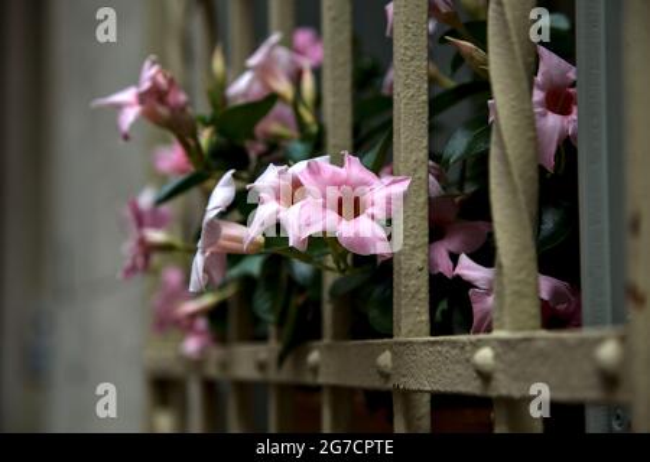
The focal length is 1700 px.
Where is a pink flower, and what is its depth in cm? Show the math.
Pixel: (548, 293)
Opposite edges: (454, 273), (579, 311)
Apparent size = sqrt((579 - 454)^2 + (311 - 273)^2) = 131 px
Actual size: about 8.0 cm
Depth = focal length * actual size / apparent size = 1700 * 8.0 / 131 = 103.8 cm
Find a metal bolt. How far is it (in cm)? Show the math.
Pixel: (610, 357)
Opposite edges: (610, 338), (610, 377)
Apparent size = 377 - 338 = 39 px
Actual size: about 2.0 cm
Depth = focal length * actual size / apparent size = 1700 * 2.0 / 39 = 87.2 cm
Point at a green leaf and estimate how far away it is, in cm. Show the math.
Pixel: (244, 119)
Opposite edges: (220, 133), (276, 97)
Apparent size = sqrt((276 - 220)^2 + (133 - 97)^2) = 67 px
Actual size: about 5.1 cm
Depth = focal length * actual size / apparent size = 1700 * 5.1 / 67 = 129.4 cm
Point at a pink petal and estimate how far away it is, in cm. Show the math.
Pixel: (549, 136)
Opposite edges: (546, 169), (552, 113)
Apparent size = sqrt((552 - 546)^2 + (169 - 113)^2) = 56 px
Actual size: about 3.4 cm
Depth = focal length * actual size / apparent size = 1700 * 3.4 / 56 = 103.2 cm
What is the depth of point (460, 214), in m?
1.135
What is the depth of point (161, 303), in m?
1.639
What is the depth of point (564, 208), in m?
1.076
